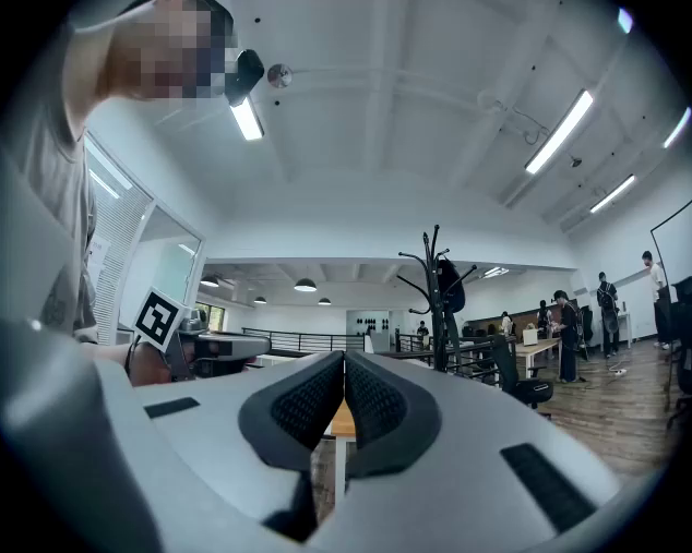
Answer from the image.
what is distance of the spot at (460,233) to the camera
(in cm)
219.3 cm
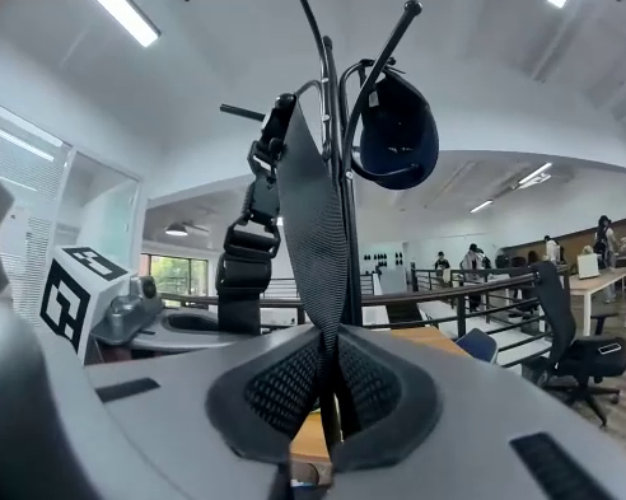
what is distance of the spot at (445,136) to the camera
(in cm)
130.1 cm
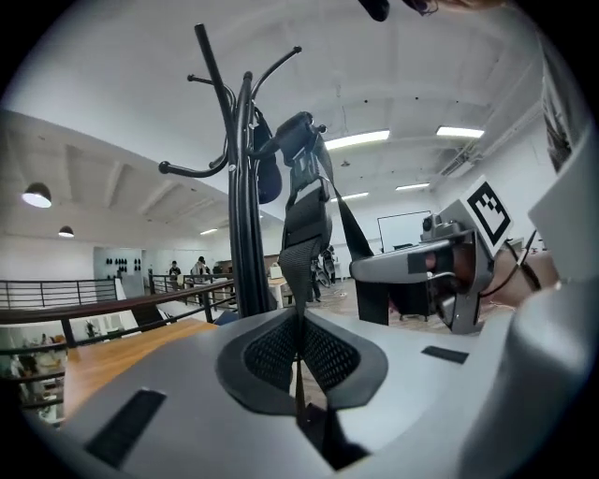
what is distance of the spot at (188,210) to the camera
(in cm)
430.3 cm
